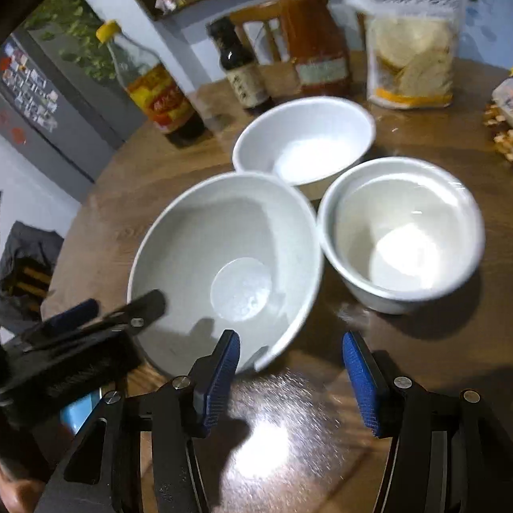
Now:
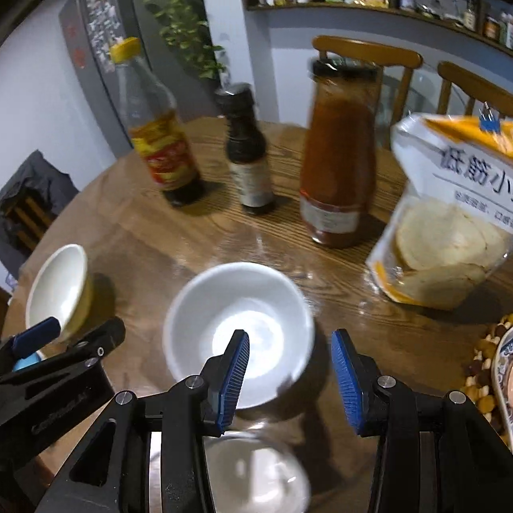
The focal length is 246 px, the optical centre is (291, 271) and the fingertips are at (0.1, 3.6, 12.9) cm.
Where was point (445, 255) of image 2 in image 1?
[414, 46]
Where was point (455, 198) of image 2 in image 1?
[397, 12]
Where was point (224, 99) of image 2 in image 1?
[210, 27]
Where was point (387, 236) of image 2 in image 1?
[372, 65]
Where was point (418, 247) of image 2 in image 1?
[394, 48]
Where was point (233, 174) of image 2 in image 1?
[232, 81]
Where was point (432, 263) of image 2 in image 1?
[410, 55]
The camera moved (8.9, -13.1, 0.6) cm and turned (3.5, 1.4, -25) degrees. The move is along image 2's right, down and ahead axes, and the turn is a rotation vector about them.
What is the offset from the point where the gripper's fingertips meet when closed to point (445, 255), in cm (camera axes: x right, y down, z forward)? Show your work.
Same point in image 1: (414, 46)
Lens distortion: too large to triangulate
Estimated depth ≈ 15.3 cm
Right of the camera ≈ 11.2 cm
Down from the camera ≈ -1.2 cm
From the fingertips = (right, down, depth) - fingertips = (11.2, -1.2, 15.3) - (0.1, 3.6, 12.9) = (11.1, -4.8, 2.4) cm
Between the fingers? no
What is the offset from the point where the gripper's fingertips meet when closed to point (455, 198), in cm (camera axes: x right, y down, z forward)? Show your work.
Same point in image 1: (397, 12)
Lens distortion: too large to triangulate
Estimated depth ≈ 12.9 cm
Right of the camera ≈ 10.7 cm
Down from the camera ≈ -4.8 cm
From the fingertips = (right, down, depth) - fingertips = (10.7, -4.8, 12.9) - (0.1, 3.6, 12.9) = (10.6, -8.4, 0.0) cm
Between the fingers? no
